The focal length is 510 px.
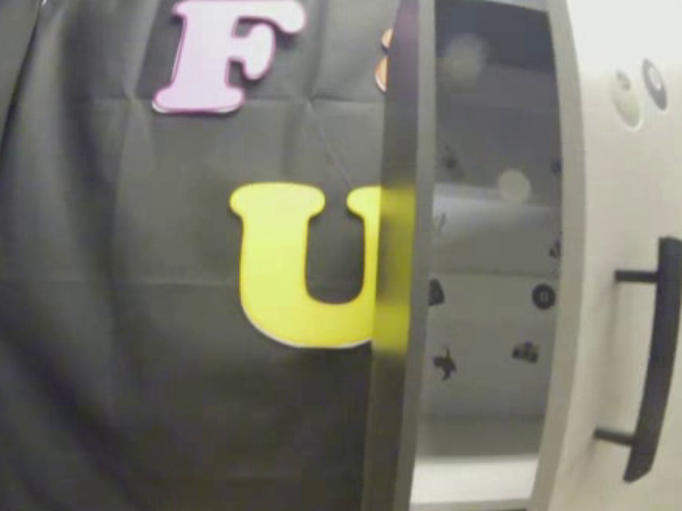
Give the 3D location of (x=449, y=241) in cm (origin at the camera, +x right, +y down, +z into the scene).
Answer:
(15.6, -2.4, 70.3)

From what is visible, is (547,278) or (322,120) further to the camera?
(322,120)

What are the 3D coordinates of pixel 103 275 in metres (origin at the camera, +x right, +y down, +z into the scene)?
(-0.426, 0.033, 0.818)

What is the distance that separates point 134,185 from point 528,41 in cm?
71.0

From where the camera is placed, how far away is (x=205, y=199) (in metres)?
0.862

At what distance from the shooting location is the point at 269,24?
977 mm

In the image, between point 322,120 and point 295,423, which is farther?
point 322,120

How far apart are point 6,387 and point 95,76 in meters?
0.726

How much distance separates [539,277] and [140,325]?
66.3 cm

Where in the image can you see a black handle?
(656, 356)

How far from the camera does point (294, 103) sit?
93.2cm

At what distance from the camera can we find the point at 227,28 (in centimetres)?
96.1

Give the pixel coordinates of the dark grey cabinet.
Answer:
(401, 356)

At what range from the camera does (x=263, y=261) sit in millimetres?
832

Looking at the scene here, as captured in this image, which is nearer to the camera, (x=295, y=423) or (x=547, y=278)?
(x=547, y=278)

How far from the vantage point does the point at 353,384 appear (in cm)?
79.9

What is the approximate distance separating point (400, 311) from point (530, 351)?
1.119 ft

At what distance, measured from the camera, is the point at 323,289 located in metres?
0.822

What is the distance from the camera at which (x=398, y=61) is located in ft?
1.852
